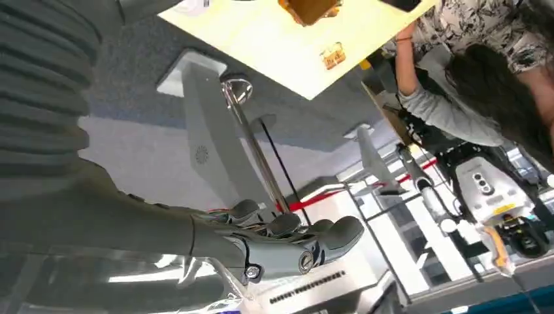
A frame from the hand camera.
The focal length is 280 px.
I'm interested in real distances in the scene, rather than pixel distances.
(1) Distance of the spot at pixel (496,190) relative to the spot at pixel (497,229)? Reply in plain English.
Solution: Taking depth into account, the spot at pixel (497,229) and the spot at pixel (496,190) are 0.23 m apart.
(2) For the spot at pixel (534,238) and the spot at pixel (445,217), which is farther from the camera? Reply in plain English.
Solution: Depth comparison of the spot at pixel (534,238) and the spot at pixel (445,217): the farther is the spot at pixel (445,217).
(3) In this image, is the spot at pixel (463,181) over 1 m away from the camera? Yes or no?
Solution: Yes.
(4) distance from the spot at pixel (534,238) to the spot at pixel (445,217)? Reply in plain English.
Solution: The distance separating the spot at pixel (534,238) and the spot at pixel (445,217) is roughly 0.40 m.
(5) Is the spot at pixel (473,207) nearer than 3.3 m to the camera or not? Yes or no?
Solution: Yes.
